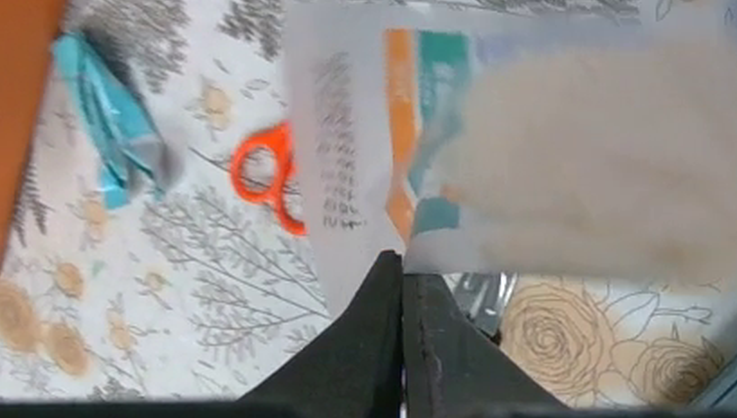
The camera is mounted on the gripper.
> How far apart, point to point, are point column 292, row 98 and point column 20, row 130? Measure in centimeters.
It comes to 14.6 cm.
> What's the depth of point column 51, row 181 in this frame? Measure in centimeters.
36.7 cm, roughly.
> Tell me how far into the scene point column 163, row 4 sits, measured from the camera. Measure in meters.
It's about 0.304 m away.
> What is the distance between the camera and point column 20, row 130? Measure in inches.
The depth is 13.9 in.
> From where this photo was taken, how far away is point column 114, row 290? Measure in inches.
About 14.4 in.
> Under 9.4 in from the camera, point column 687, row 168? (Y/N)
Y
